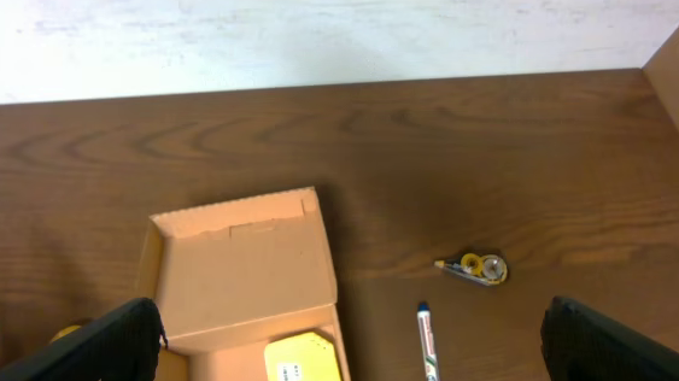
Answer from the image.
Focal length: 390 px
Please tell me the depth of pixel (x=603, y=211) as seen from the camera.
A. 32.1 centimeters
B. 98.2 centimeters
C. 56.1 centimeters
C
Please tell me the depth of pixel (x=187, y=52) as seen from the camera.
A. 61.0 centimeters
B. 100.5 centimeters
A
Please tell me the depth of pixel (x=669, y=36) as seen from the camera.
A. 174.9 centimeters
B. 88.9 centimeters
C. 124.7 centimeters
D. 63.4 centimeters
D
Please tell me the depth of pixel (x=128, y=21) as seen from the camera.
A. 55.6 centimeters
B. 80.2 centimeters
A
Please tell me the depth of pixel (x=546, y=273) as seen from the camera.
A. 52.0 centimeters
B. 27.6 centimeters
A
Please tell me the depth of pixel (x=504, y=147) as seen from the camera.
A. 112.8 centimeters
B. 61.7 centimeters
B
